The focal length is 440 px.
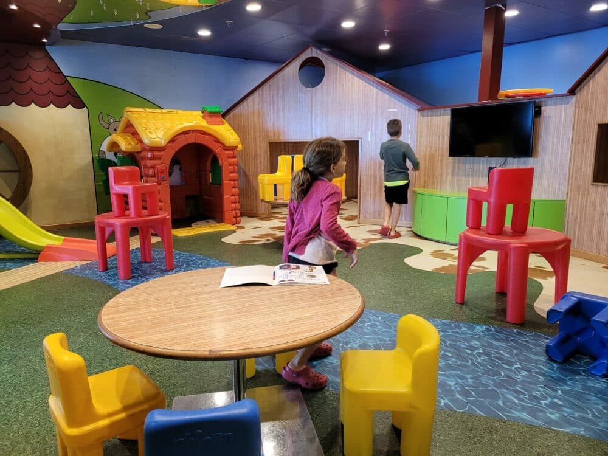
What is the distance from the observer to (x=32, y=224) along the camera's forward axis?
5.88m

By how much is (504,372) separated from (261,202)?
253 inches

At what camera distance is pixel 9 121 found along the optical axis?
7.14 meters

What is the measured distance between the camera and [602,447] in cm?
199

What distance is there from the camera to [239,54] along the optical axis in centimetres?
916

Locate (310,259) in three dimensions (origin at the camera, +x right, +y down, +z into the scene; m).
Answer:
(0.04, 0.19, 2.59)

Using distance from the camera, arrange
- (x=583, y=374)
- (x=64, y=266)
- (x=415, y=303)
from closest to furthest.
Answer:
(x=583, y=374) → (x=415, y=303) → (x=64, y=266)

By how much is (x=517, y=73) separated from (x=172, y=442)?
361 inches

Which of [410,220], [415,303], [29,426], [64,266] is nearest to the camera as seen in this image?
[29,426]

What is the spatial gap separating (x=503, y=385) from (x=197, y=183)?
7.33m

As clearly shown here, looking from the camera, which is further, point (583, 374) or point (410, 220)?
point (410, 220)

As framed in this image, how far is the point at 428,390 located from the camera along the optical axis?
171cm

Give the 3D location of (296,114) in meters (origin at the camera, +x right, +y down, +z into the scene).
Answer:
(-0.14, -2.10, 8.02)

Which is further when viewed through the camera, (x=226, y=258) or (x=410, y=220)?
(x=410, y=220)

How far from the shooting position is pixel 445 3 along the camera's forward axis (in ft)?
19.3

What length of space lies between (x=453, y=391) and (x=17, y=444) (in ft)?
7.31

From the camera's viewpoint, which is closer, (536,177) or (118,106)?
(536,177)

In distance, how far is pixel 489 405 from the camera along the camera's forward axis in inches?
91.0

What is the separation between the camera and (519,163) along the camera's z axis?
594 cm

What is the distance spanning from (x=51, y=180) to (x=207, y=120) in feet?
9.62

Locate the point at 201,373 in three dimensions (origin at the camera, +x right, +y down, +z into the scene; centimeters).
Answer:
(-64, 90, 271)

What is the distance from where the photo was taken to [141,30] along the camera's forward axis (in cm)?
700

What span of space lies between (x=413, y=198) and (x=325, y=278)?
5.30 metres
